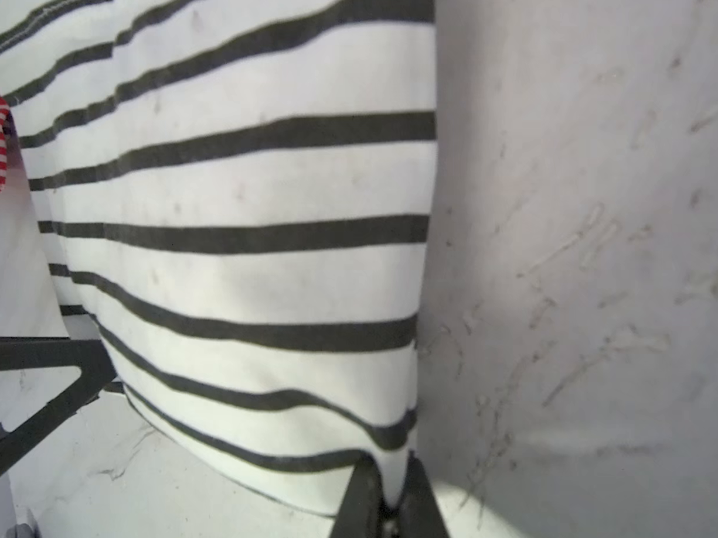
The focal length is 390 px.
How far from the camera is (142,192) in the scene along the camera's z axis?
11.9cm

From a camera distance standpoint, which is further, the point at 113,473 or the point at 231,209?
the point at 113,473

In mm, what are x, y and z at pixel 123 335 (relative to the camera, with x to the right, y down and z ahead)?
(-85, 23, 150)

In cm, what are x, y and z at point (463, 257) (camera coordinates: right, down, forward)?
(2.4, -0.2, 8.7)

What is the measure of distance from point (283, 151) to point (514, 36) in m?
0.05

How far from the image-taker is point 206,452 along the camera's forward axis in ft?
0.44

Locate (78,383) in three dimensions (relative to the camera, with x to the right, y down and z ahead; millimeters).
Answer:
(-122, 47, 182)

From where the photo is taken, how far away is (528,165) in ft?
0.24

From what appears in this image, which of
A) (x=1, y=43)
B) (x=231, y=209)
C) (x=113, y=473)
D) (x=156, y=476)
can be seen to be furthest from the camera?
(x=113, y=473)

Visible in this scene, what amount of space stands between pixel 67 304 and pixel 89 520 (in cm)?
21.1

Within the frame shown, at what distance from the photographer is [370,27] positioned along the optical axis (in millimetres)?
69

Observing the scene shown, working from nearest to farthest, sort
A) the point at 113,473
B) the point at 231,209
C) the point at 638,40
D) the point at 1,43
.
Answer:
1. the point at 638,40
2. the point at 231,209
3. the point at 1,43
4. the point at 113,473

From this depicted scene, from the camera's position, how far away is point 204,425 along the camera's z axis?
127 millimetres

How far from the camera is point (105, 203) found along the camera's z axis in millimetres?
144

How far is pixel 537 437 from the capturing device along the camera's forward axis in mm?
83

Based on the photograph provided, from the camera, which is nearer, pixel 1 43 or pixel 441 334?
pixel 441 334

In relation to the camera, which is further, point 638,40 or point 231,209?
point 231,209

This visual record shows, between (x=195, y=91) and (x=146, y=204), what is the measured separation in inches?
1.50

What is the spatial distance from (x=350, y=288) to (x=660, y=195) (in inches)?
2.32

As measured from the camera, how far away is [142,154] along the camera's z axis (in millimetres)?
116

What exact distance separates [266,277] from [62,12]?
0.420ft

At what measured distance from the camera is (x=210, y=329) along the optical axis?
110 mm
